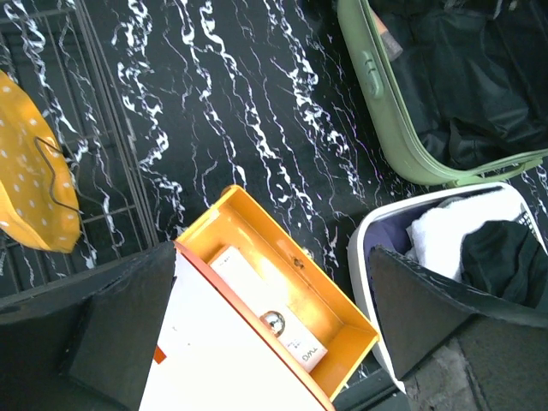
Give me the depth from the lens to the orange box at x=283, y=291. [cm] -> 39.9 cm
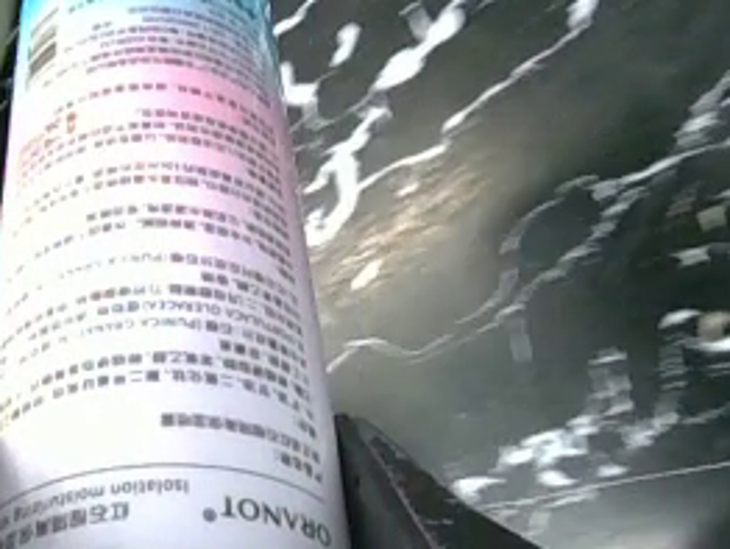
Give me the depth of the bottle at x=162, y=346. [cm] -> 12.1 cm
